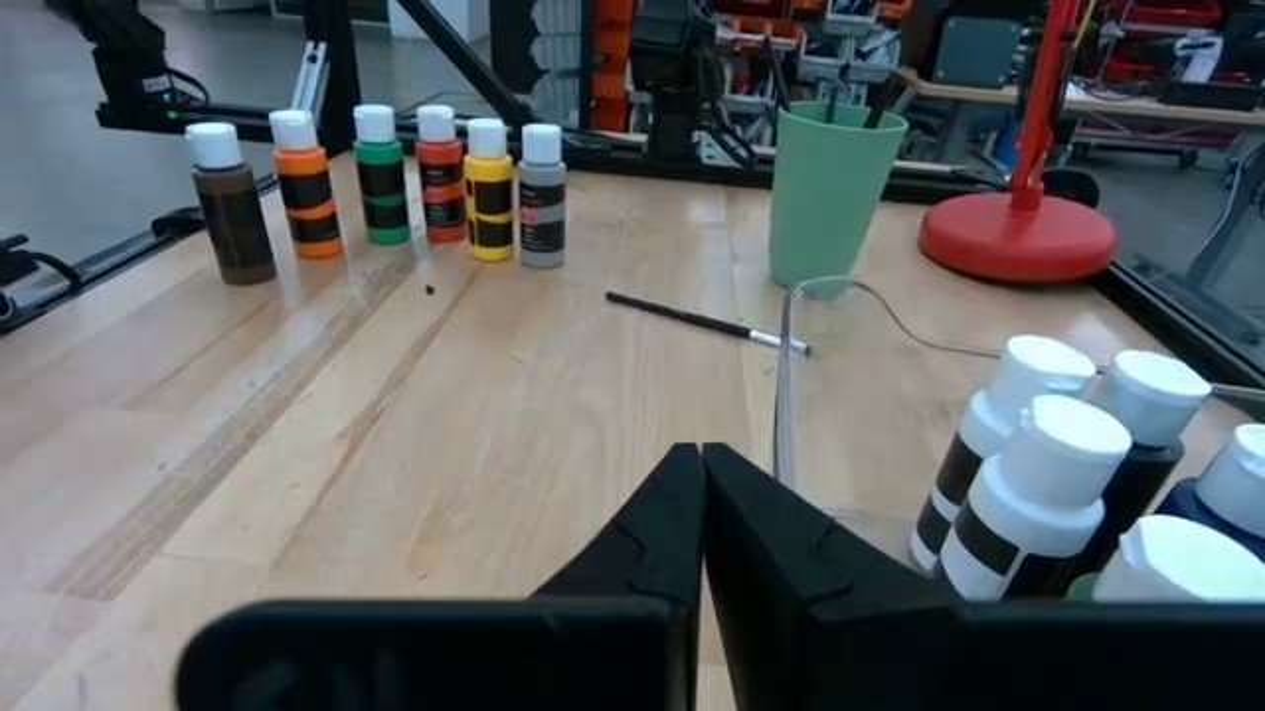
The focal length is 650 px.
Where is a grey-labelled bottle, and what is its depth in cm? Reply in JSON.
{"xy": [542, 168], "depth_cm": 45.4}
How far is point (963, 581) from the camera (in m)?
0.21
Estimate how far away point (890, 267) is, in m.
0.53
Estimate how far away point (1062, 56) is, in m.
0.47
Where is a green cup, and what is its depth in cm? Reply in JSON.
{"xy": [837, 157], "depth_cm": 41.7}
